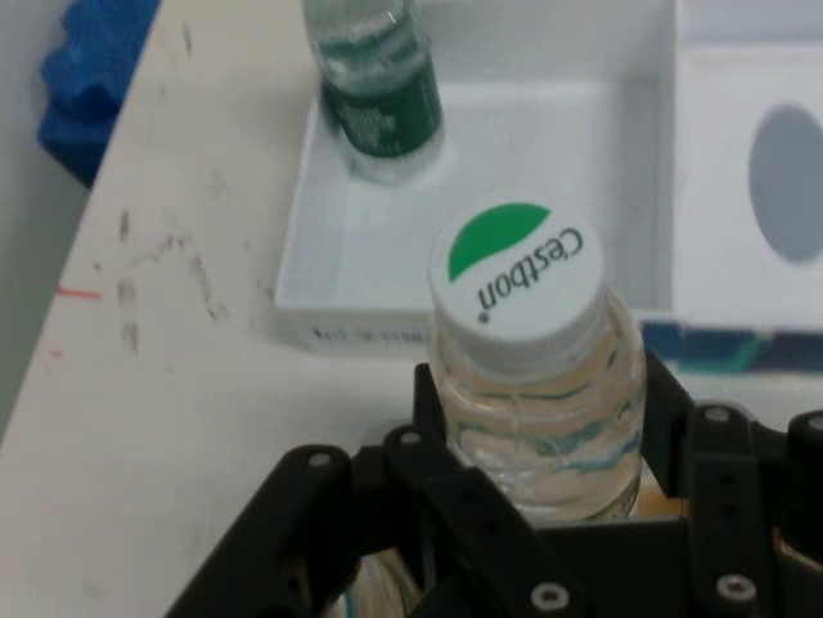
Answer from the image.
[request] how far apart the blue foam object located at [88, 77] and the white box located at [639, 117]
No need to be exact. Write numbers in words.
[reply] Forty-four centimetres.
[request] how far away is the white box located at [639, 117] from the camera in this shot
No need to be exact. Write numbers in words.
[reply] Forty-eight centimetres.
